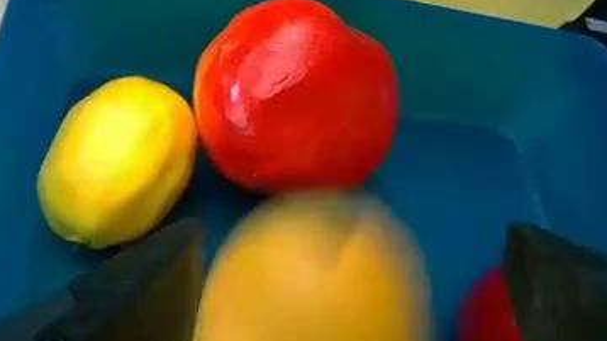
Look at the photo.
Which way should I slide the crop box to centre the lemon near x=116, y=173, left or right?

left

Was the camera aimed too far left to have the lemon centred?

no

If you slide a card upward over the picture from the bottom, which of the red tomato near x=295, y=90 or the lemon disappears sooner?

the lemon

